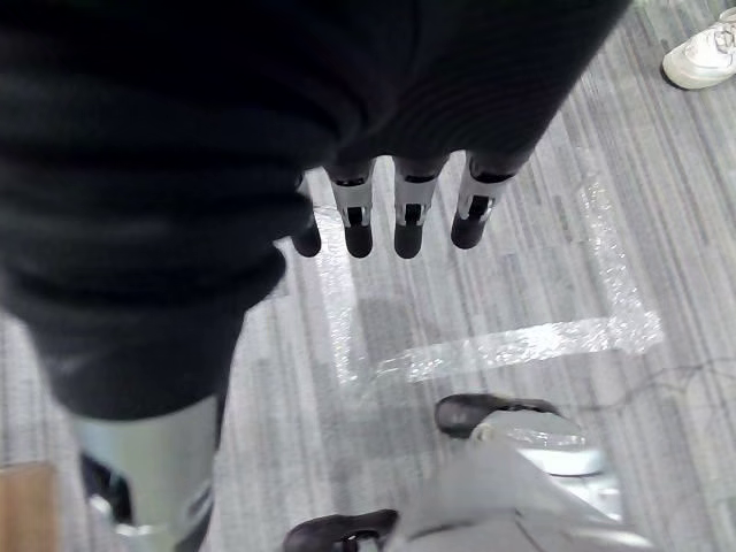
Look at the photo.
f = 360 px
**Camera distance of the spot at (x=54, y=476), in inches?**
23.1

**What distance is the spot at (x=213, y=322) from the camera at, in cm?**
6.4

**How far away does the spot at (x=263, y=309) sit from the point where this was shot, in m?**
0.610

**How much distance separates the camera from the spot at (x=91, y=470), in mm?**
64

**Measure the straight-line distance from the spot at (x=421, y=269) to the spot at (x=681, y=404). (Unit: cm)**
44.3

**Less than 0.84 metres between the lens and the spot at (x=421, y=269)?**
Yes

